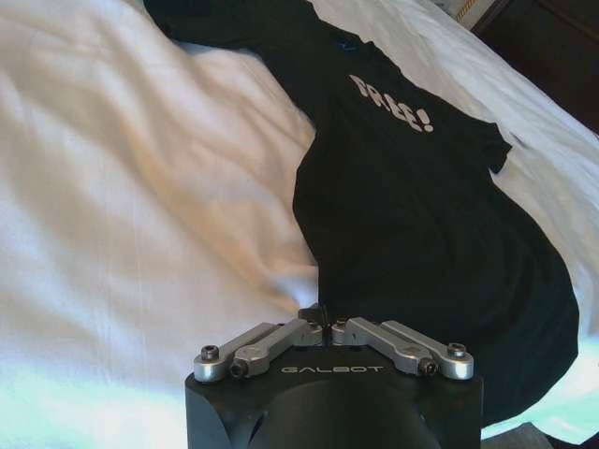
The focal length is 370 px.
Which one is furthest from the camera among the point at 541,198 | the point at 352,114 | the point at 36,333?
the point at 541,198

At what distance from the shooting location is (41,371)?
0.431 feet

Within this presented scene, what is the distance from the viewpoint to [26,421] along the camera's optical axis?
0.406 ft

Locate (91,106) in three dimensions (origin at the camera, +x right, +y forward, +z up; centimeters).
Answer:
(-13.3, 23.2, 7.8)

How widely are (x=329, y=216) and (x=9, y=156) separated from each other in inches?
7.73

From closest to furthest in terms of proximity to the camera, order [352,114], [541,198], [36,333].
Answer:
[36,333] < [352,114] < [541,198]

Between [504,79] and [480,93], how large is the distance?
7.2 centimetres

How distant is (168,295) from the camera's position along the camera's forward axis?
17.6 centimetres

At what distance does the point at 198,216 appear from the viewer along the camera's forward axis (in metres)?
0.23

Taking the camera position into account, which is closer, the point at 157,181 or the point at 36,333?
the point at 36,333

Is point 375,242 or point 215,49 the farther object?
point 215,49

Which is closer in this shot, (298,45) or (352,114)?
(352,114)

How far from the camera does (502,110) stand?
3.347 ft

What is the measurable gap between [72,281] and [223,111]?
0.633 feet

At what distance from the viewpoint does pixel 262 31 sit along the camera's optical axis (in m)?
0.41

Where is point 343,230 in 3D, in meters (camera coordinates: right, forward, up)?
(0.032, 0.280, -0.001)

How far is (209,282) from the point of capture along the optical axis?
19.3 cm

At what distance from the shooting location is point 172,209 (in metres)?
0.22

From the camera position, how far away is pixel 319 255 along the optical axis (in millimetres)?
247

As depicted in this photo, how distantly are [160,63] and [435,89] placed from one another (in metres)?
0.71

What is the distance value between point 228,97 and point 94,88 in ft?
0.35

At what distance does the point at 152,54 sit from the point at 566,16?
2313mm

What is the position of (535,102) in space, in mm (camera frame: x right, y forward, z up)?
(654, 1025, 355)
